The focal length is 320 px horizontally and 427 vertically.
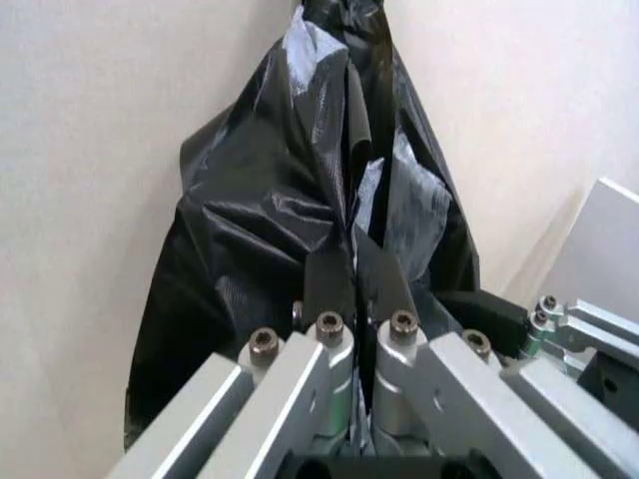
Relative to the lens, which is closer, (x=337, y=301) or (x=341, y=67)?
(x=337, y=301)

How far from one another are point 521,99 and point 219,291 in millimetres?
488

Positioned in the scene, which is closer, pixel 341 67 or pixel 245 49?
pixel 341 67

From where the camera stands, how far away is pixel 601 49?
482mm

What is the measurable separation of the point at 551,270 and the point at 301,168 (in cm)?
79.3

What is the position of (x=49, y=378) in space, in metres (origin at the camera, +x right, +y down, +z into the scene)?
(-0.279, 0.107, 0.334)

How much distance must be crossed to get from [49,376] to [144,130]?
227 millimetres

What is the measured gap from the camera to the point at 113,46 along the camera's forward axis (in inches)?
9.38

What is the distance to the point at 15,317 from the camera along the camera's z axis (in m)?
0.293

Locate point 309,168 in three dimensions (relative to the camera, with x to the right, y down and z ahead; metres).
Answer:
(-0.004, -0.023, 0.136)

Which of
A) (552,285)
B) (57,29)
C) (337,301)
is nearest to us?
(337,301)

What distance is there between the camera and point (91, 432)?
0.388 meters

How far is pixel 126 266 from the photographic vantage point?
31.7 cm

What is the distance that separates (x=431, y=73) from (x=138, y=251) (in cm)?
34.7

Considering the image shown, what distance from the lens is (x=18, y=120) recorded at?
0.234 m

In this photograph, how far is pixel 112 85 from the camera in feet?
0.814

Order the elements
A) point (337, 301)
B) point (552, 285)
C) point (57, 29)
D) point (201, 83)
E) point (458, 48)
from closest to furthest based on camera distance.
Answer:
point (337, 301)
point (57, 29)
point (201, 83)
point (458, 48)
point (552, 285)

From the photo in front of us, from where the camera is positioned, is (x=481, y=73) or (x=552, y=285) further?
(x=552, y=285)

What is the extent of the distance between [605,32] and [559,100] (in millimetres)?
84

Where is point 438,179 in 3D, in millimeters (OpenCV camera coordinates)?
(88, -34, 235)

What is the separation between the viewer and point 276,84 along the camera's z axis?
0.494 feet

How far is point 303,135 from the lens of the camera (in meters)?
0.137
